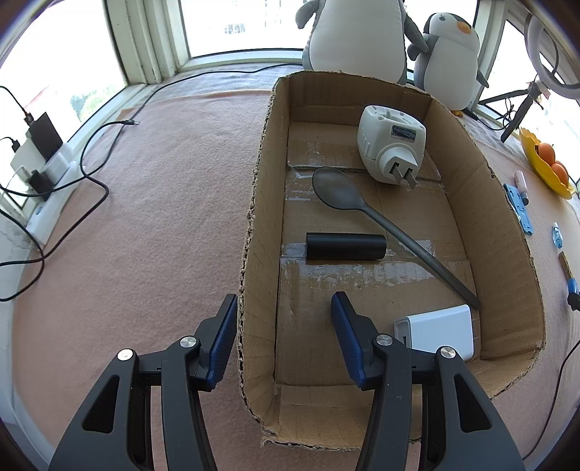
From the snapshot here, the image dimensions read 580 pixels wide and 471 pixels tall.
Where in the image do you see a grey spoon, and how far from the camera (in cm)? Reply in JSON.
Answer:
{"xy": [362, 206], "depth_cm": 16.2}

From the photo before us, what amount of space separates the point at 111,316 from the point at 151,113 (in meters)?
0.311

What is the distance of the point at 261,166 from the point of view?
10.6cm

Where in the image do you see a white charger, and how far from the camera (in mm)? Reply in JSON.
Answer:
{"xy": [437, 332], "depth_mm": 95}

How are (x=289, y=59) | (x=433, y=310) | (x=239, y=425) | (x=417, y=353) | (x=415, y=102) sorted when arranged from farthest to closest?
(x=289, y=59) > (x=415, y=102) > (x=433, y=310) > (x=239, y=425) > (x=417, y=353)

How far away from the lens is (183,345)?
0.071 m

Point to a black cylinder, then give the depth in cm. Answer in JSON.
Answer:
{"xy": [344, 246], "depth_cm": 13.7}

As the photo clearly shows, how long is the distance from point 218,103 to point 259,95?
59 mm

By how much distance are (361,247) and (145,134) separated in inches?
11.84

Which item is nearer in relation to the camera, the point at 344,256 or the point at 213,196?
the point at 344,256

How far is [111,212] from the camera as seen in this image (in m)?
0.173

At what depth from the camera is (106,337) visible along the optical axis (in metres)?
0.118

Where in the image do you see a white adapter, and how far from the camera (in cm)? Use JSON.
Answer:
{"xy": [392, 144], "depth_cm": 13.7}

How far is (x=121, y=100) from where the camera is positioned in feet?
0.968

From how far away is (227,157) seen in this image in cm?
20.0

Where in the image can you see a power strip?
[53,203]

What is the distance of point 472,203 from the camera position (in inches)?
5.36

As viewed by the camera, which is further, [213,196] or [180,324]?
[213,196]

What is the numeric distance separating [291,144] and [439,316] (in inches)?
7.25

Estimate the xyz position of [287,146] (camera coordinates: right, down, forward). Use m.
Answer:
(0.001, -0.087, 0.193)

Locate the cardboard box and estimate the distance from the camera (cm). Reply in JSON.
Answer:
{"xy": [258, 217], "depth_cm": 9.7}

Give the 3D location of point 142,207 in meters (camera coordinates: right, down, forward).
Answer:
(-0.132, -0.031, 0.174)

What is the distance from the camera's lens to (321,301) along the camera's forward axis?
12.9 cm
